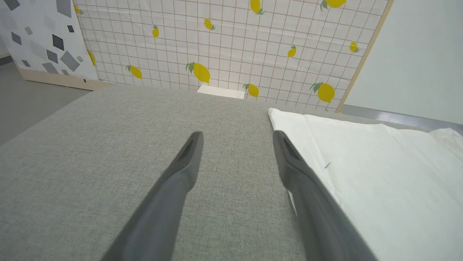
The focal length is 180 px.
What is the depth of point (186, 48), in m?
0.761
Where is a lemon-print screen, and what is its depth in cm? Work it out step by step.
Pixel: (217, 54)
Edges: (94, 56), (367, 56)
Apparent size = 367 - 94 = 273 px
Actual size: about 119.2 cm
Distance from the camera = focal length * actual size / apparent size = 180 * 119.2 / 273 = 78.6 cm
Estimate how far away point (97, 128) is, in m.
0.243
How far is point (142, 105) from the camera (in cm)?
30.0
